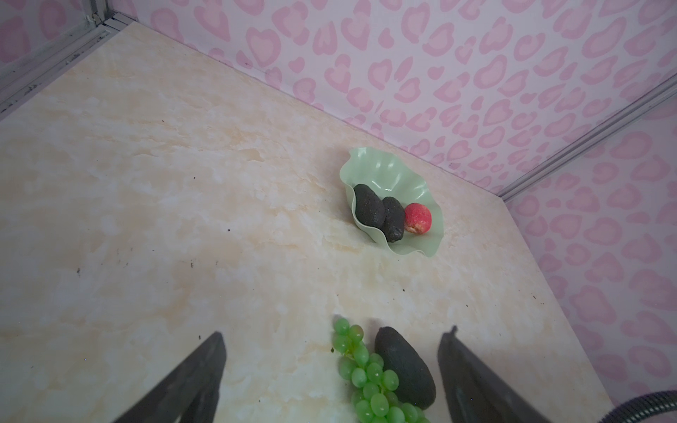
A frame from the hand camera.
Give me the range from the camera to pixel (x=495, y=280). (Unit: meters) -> 0.551 m
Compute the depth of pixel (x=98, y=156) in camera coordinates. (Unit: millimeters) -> 291 mm
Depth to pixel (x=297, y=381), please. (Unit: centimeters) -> 26.4 cm
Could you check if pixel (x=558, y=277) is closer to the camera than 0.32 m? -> Nope
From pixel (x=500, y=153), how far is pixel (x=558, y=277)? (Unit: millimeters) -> 383 mm
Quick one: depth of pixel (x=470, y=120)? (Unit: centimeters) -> 65.5 cm
